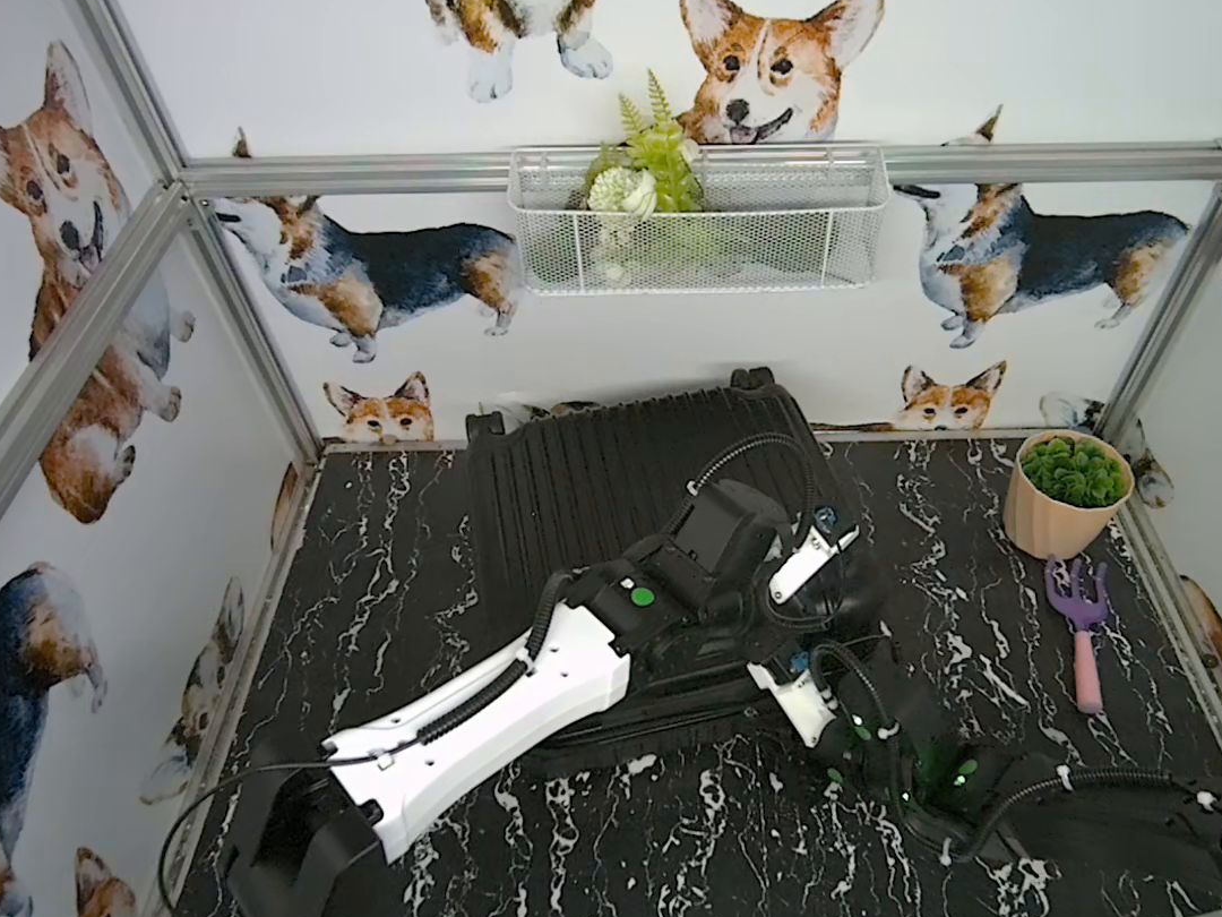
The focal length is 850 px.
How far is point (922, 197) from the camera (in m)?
1.017
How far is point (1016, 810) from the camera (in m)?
0.597
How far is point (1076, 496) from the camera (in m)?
1.034
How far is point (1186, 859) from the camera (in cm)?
50.1
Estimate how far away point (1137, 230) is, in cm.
104.3
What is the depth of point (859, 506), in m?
1.165
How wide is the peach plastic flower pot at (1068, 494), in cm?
14.7
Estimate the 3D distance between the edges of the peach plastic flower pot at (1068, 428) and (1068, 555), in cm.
16.0
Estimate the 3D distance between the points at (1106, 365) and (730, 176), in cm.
62.9
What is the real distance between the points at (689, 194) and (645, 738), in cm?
56.2
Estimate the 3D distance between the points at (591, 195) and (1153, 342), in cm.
77.9
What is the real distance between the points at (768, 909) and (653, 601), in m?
0.435
